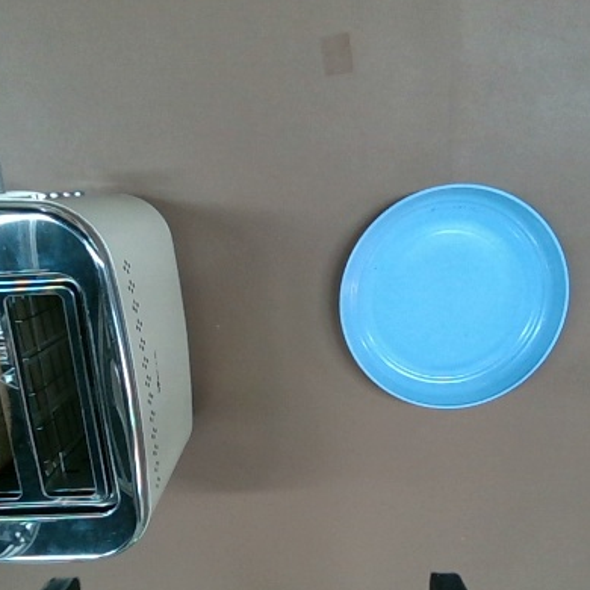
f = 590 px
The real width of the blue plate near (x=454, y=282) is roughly 198 millimetres.
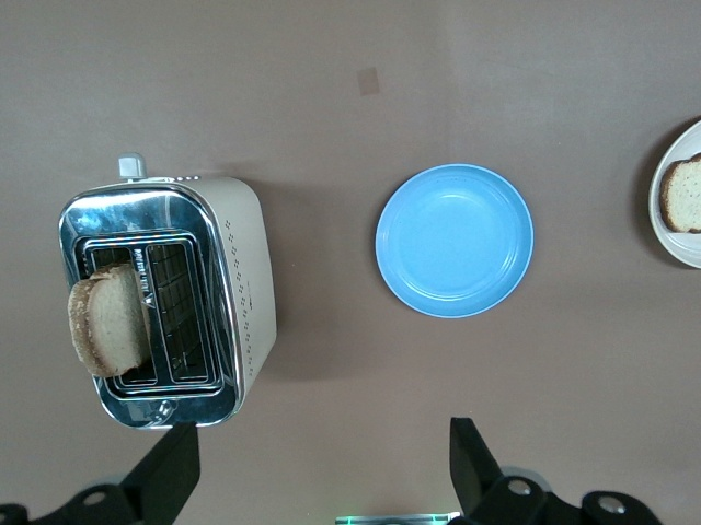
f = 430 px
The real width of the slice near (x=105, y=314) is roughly 68 millimetres.
